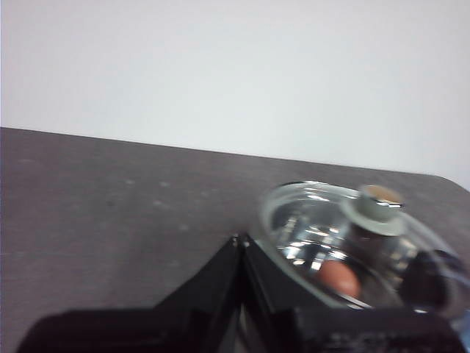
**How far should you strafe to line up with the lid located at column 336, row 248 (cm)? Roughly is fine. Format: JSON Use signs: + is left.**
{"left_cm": -14}

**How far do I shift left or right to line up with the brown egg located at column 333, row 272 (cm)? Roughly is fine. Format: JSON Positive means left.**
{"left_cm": -11}

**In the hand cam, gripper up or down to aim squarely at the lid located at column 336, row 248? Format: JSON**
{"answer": "down"}

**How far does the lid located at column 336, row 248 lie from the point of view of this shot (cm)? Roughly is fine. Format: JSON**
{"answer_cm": 48}

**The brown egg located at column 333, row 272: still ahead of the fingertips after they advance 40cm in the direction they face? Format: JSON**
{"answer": false}

